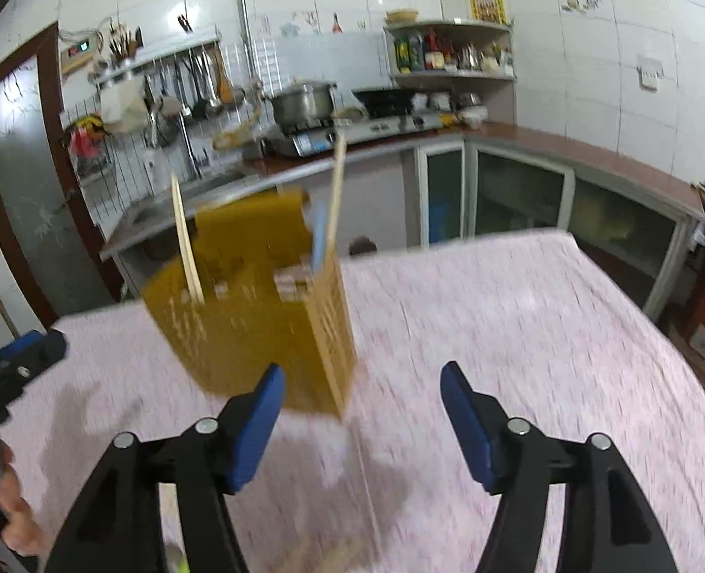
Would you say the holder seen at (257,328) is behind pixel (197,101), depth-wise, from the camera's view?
no

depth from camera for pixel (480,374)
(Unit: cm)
25.1 cm

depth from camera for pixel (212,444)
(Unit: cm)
6.8 cm

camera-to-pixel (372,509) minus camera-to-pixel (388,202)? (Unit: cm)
-109.1 cm

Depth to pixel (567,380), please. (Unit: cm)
22.1 cm

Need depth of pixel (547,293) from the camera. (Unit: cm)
31.6 cm

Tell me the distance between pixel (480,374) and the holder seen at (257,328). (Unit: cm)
19.6 cm

